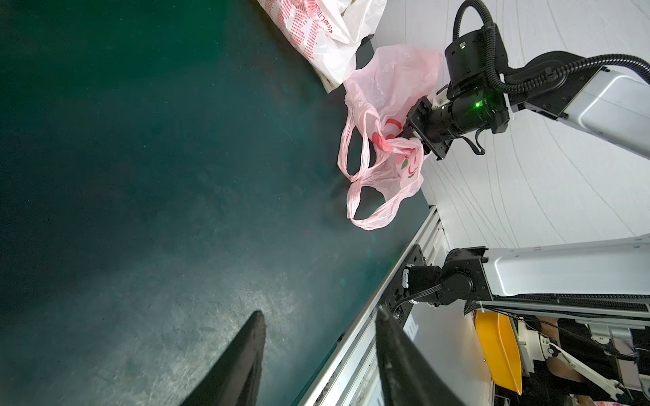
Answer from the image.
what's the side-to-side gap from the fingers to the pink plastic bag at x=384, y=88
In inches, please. Right by 4.6 in
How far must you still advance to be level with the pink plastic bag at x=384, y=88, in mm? 405 mm
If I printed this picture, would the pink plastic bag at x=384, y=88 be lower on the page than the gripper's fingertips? No
